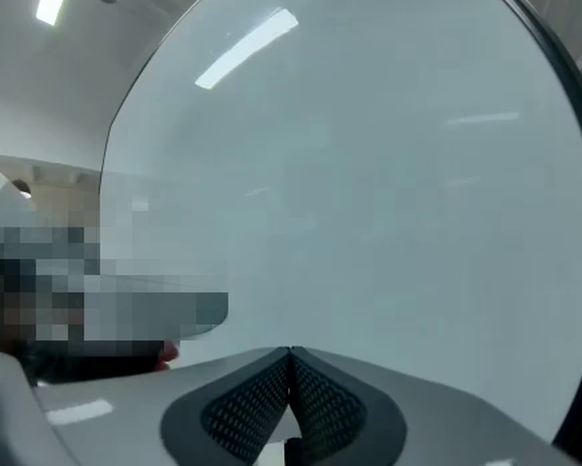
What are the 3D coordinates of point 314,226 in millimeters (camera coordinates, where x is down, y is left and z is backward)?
(-5, -16, -134)

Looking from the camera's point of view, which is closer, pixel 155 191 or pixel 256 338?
pixel 256 338

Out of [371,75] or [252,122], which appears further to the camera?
[252,122]

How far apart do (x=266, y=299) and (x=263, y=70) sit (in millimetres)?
217

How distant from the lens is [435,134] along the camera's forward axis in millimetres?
95

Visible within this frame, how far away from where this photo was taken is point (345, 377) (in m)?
0.068

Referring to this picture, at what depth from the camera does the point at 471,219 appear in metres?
0.083

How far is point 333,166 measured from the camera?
0.129 m

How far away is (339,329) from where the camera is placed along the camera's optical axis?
4.65 inches

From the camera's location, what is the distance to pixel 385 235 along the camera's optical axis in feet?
0.355

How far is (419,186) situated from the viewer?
99 millimetres

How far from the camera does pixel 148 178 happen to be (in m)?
0.310

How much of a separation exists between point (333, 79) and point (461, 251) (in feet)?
0.467

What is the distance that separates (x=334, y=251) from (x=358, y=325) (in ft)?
0.157

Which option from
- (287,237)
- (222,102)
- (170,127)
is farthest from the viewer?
(170,127)

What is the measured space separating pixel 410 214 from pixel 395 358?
83 millimetres

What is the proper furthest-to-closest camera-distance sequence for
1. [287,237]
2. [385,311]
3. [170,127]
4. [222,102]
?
1. [170,127]
2. [222,102]
3. [287,237]
4. [385,311]

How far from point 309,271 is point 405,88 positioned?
0.135 m

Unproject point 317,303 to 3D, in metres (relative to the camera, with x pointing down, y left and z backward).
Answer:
(0.047, -0.017, -0.128)

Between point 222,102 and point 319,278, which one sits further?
point 222,102

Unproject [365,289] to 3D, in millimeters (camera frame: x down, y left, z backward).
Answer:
(33, -44, -112)

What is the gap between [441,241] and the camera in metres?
0.092
